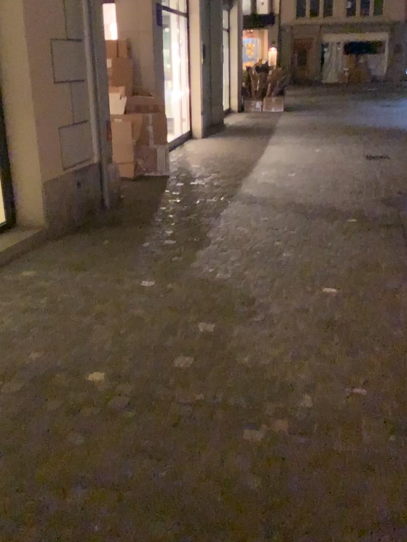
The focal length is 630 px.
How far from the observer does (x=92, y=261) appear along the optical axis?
451 centimetres

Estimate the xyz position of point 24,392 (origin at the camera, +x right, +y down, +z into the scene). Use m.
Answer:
(-0.78, 0.53, 2.76)

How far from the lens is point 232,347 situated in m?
3.20

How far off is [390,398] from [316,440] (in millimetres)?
484

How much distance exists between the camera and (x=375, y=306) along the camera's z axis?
3724 millimetres

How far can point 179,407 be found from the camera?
267 cm

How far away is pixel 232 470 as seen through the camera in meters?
2.26

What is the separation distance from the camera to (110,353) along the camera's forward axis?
3137 millimetres

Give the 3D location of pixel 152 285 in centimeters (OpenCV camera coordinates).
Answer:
(-33, 9, 406)

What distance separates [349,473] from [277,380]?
0.70m

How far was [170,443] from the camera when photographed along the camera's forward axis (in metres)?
2.42

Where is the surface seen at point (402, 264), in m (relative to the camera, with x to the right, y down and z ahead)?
(1.43, -0.05, 4.49)

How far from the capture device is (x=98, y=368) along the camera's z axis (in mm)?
2987

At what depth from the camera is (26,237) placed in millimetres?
4935

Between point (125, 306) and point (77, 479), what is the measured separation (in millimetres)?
1606
